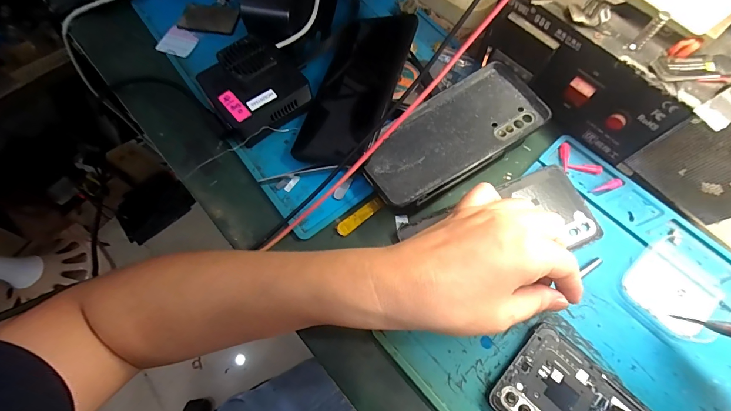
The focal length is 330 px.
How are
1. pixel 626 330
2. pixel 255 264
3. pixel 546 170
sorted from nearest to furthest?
pixel 255 264 < pixel 626 330 < pixel 546 170

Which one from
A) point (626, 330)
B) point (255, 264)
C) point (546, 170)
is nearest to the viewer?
point (255, 264)

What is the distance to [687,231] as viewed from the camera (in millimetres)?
269

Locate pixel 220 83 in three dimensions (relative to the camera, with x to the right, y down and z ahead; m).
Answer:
(-0.123, -0.103, 0.279)

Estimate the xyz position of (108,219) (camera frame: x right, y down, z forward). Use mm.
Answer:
(-801, 42, 1032)

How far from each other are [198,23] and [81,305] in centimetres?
28.4

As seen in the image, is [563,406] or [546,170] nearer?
[563,406]

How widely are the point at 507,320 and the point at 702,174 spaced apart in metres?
0.205

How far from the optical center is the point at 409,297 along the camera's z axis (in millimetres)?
179

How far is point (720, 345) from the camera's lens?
0.785ft

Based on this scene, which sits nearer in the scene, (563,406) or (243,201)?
(563,406)

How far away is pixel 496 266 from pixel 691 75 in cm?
19.6

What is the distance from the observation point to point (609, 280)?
257mm

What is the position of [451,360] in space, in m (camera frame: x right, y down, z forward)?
(0.062, 0.112, 0.238)

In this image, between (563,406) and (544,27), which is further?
(544,27)

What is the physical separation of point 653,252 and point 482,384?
173 millimetres

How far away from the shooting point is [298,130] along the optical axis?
30.5 cm

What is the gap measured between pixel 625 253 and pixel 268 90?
1.050 ft

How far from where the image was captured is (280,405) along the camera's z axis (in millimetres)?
440

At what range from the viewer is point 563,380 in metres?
0.226

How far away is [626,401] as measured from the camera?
22.1 centimetres

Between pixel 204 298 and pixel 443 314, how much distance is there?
5.61 inches

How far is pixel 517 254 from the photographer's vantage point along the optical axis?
0.183m
